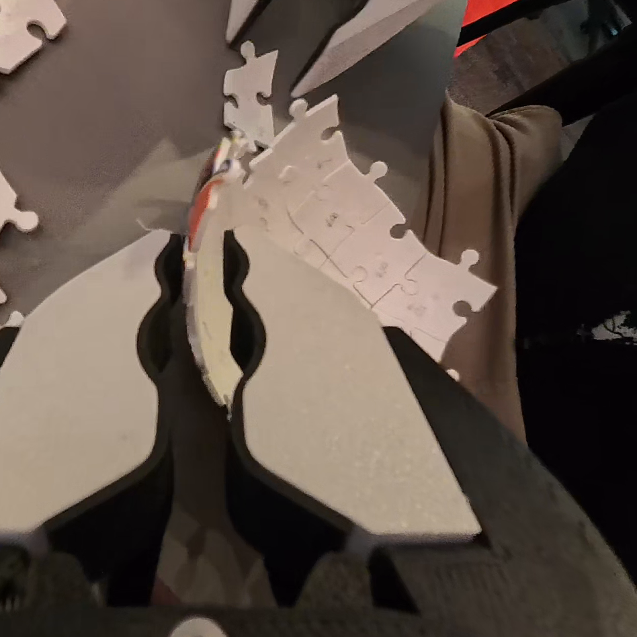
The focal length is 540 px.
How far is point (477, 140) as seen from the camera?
0.37m

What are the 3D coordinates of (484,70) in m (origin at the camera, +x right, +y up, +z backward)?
(0.538, 0.865, -1.963)

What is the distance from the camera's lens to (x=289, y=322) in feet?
0.32

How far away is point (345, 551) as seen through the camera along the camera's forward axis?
2.64 inches

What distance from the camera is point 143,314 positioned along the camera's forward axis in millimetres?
92

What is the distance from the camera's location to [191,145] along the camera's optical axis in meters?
0.17

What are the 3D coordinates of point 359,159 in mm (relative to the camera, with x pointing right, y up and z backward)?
(15, 70, -239)

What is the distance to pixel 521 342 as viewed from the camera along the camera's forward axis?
320 millimetres

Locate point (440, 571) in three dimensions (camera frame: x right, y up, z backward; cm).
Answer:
(1.2, -2.7, -6.6)

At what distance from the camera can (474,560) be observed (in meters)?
0.07

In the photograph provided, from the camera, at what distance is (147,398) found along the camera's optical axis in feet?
0.25

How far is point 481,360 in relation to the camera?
0.33 metres
